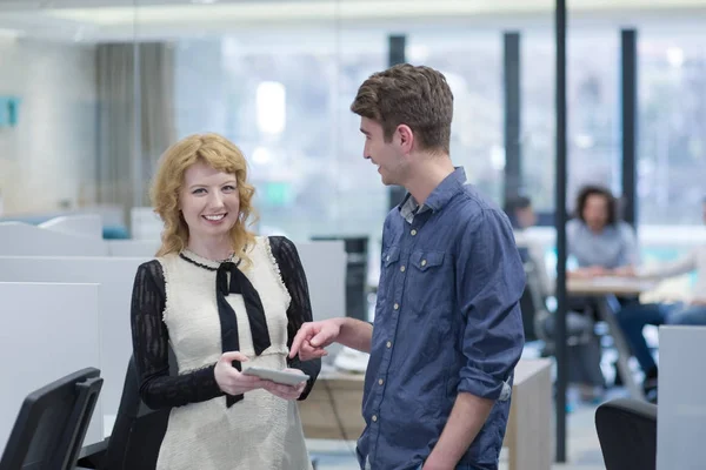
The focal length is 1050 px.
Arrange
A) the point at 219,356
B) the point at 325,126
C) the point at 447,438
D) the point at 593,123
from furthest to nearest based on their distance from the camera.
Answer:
the point at 593,123 > the point at 325,126 > the point at 219,356 > the point at 447,438

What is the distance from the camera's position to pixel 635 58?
7609 mm

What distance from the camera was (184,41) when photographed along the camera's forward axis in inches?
239

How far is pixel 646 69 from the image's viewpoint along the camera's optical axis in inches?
309

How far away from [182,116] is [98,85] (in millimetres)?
538

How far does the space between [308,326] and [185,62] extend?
4.24 meters

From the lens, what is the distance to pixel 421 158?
1.90 m

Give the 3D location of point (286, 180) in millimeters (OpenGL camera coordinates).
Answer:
(-378, 311, -6000)

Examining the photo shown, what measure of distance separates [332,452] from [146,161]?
6.88 ft

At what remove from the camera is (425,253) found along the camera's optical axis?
1.89 metres

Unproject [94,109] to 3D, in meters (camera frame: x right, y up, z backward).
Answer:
(-1.51, 0.73, -6.15)

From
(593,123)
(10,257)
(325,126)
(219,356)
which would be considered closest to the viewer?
(219,356)

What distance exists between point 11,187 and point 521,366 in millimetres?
3481

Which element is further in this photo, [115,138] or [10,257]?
[115,138]

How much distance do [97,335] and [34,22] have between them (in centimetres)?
391

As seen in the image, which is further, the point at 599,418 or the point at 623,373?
the point at 623,373

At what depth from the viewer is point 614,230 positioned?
678 centimetres

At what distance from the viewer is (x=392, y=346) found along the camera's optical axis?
1920mm

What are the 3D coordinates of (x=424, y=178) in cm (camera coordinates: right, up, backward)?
(13, 10, -191)

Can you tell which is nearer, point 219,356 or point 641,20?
point 219,356

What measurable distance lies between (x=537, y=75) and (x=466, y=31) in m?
0.47

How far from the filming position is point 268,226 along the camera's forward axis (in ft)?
19.6

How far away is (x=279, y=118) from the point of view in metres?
6.00
